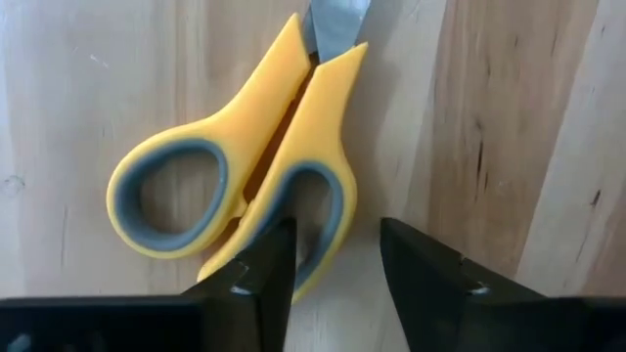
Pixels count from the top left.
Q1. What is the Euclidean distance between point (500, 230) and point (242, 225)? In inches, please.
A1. around 3.5 in

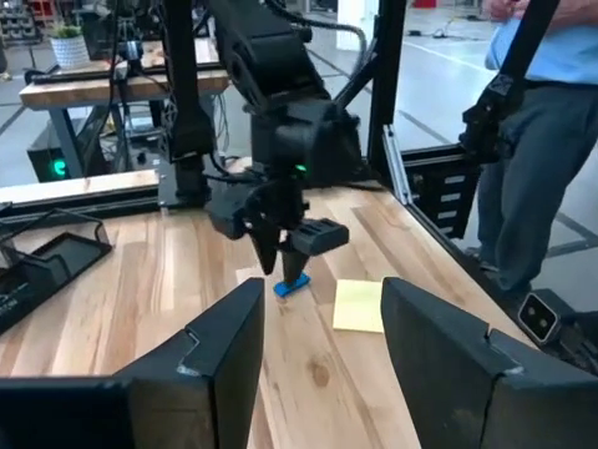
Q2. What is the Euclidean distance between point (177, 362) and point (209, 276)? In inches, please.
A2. around 20.9 in

